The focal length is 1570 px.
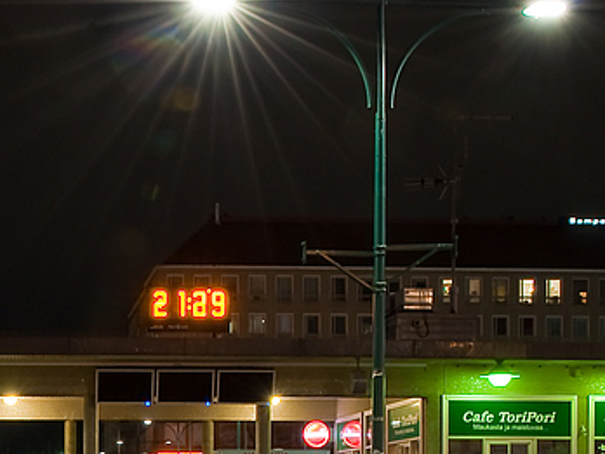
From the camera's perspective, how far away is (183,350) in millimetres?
29374

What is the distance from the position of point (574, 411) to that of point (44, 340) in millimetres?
10231

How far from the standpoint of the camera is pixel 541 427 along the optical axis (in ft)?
101

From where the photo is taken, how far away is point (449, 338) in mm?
28830

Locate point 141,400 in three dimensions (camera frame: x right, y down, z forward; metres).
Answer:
(-3.03, 3.31, 29.80)

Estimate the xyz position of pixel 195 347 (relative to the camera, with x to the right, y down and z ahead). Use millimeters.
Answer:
(-1981, 2240, 29386)

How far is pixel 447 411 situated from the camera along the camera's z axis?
30503 millimetres

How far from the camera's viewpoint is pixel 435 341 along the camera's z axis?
29.1 metres

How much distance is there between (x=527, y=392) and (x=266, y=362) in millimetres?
4995

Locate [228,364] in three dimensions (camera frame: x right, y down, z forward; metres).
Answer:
(-1.41, 2.64, 30.27)

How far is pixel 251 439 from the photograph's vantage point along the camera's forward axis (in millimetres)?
55409

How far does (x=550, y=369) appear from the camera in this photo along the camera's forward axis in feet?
102

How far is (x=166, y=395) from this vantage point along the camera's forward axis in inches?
1183

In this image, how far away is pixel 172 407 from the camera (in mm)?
30228
